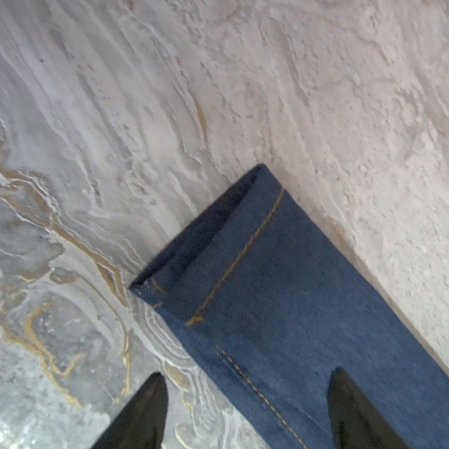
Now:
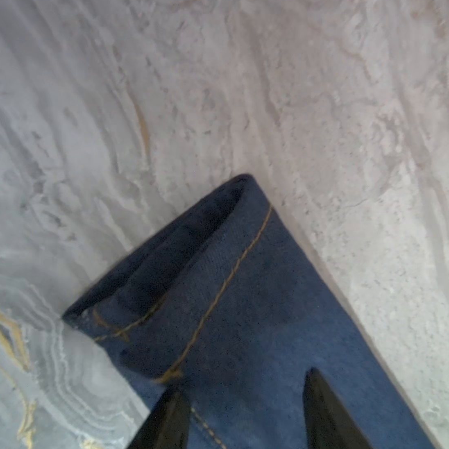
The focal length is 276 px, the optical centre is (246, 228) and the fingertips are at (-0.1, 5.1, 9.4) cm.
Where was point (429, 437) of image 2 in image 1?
out of view
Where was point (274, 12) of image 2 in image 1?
[297, 14]
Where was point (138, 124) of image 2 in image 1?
[197, 113]
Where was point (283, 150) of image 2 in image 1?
[313, 127]
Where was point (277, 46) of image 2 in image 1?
[302, 41]
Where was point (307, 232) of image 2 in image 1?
[339, 195]
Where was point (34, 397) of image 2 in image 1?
[130, 327]
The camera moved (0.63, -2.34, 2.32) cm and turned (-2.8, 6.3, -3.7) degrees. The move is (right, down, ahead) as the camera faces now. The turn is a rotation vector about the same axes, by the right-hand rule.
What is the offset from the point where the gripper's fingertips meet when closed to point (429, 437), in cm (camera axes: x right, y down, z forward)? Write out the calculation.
Match in image 1: out of view, so can't triangulate
Depth ≈ 17.4 cm
Right of the camera ≈ 11.6 cm
Down from the camera ≈ 12.4 cm
From the fingertips = (right, down, depth) - fingertips = (11.6, 12.4, 17.4) - (-0.1, 5.1, 9.4) = (11.7, 7.3, 8.0) cm
If I closed now, would that point be between the fingertips? no
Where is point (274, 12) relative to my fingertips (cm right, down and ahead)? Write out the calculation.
Match in image 1: (297, 14)
Lens distortion: small, but non-square pixels can throw off triangulation
Depth ≈ 12.4 cm
Right of the camera ≈ 1.3 cm
Down from the camera ≈ -9.1 cm
From the fingertips = (right, down, depth) - fingertips = (1.3, -9.1, 12.4) - (-0.1, 5.1, 9.4) = (1.4, -14.2, 3.0) cm
If I closed now, would that point be between the fingertips? no
